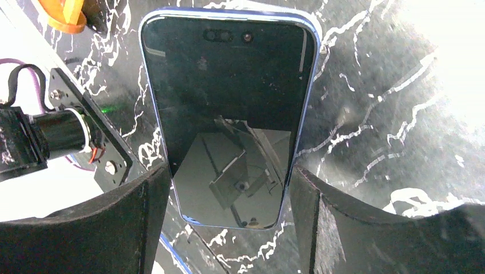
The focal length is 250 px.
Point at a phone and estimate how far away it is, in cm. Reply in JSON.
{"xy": [229, 58], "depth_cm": 9.4}
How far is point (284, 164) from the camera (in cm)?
13.1
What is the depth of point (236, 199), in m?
0.15
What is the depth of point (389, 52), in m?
0.14
